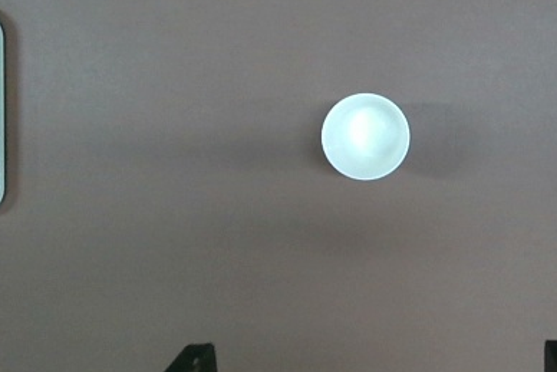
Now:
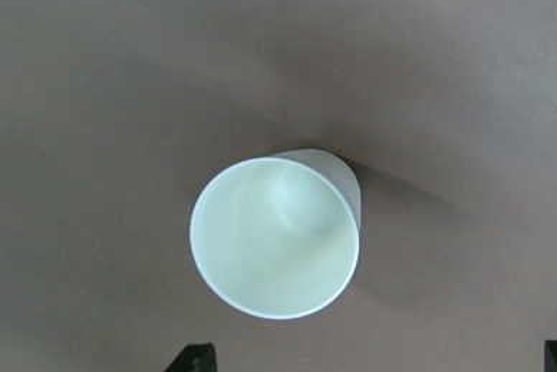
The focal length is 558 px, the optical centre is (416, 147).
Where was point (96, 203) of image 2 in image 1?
[260, 189]
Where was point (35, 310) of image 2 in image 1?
[247, 268]
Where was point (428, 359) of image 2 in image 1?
[476, 198]
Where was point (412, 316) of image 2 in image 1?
[457, 176]
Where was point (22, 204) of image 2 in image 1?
[220, 208]
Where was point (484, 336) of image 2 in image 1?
[501, 170]
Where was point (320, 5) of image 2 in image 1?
[337, 29]
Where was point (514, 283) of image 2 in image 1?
[503, 132]
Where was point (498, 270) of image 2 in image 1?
[491, 129]
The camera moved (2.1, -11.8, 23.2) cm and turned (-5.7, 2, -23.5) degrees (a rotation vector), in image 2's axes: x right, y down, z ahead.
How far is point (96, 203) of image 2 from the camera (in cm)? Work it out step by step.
Match in image 1: (260, 189)
Lens distortion: small
Without the rotation = (260, 189) rotated by (5.7, -2, 23.5) degrees = (246, 65)
Shift in x = 246 - 96 = 150 px
Pixels from centre = 246 - 416 = -170 px
Depth = (focal length × move right - pixels from centre × move ahead) / shift = (558 × 2.1 - (-170) × 23.2) / 150 = (1171.8 - (-3944)) / 150 = 5115.8 / 150 = 34.1 cm
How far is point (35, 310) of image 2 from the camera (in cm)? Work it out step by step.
Match in image 1: (247, 268)
Lens distortion: too large to triangulate
Depth ≈ 34.8 cm
